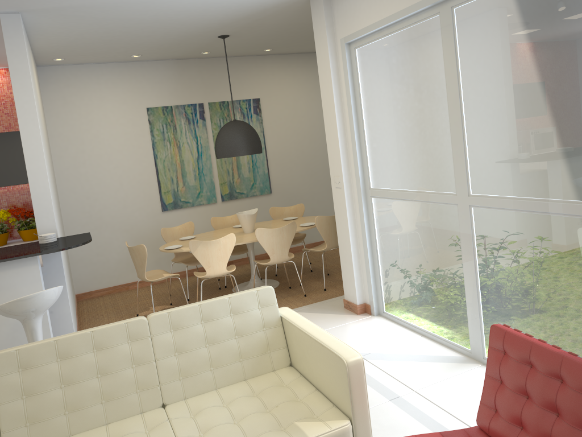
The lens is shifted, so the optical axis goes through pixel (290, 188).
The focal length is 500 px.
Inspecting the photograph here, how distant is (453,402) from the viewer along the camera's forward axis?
3.28 metres

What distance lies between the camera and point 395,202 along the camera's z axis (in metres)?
4.47

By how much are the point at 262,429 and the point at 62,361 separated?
113 cm

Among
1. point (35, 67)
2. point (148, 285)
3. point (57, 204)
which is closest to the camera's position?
point (57, 204)

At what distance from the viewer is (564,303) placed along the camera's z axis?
9.96 ft

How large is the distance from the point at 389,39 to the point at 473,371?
267 centimetres

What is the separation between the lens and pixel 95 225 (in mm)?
6963

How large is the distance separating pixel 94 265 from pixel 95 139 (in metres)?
1.75

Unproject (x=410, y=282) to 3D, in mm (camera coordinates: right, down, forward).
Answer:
(1057, 828, 4447)

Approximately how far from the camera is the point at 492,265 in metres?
3.52

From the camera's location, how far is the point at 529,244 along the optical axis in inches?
126

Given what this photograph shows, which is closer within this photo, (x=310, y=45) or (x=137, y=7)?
(x=137, y=7)

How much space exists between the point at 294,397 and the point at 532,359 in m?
1.24

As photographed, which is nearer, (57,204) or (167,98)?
(57,204)

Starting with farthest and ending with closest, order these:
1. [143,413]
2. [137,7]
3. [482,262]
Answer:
[137,7]
[482,262]
[143,413]

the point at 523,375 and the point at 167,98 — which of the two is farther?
the point at 167,98

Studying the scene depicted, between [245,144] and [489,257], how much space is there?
11.1 ft

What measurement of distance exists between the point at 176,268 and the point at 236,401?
489 centimetres

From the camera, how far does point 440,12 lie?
11.8 feet

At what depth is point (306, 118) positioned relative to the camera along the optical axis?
8.20 meters

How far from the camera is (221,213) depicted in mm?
7692

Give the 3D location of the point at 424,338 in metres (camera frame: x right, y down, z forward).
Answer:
(1.14, 1.28, 4.32)

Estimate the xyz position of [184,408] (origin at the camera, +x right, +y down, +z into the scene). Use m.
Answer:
(-0.58, 1.19, 2.74)
